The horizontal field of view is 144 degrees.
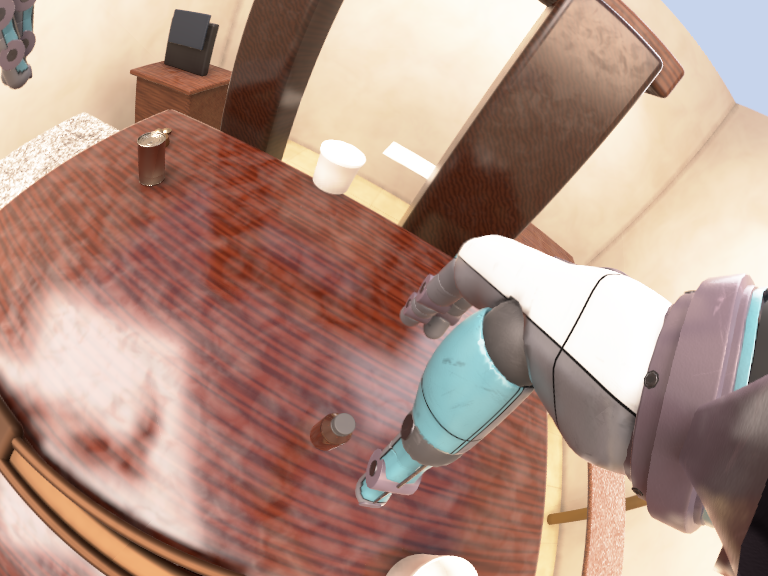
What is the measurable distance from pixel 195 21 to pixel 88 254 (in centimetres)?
147.4

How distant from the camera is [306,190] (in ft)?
2.065

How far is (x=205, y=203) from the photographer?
483mm

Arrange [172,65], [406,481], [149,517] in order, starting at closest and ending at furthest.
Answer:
[406,481] → [149,517] → [172,65]

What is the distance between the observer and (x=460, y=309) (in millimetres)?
235

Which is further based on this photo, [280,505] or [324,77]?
[324,77]

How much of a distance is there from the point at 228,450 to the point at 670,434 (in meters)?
0.381

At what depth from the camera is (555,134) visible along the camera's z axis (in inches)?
21.86

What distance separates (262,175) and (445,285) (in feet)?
1.867

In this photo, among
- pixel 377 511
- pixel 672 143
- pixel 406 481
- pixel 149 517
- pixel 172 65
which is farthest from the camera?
pixel 672 143

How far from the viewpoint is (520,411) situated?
20.52 inches

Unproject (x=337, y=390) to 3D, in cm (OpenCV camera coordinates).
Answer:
(-6.4, 14.0, 40.0)

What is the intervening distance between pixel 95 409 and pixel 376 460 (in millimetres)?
352

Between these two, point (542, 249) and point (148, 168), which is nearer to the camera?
point (148, 168)

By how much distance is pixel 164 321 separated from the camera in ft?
1.103

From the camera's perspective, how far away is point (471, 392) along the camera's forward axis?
93 millimetres

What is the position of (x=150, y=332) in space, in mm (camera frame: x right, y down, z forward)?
(-307, 58, 318)

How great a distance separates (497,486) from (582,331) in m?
0.478

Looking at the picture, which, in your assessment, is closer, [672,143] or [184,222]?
[184,222]

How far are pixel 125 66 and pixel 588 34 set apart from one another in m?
2.263

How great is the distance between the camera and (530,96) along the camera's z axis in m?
0.519

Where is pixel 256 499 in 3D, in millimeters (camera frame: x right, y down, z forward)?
(-144, 239, 268)

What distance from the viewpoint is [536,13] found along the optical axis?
1.175 m
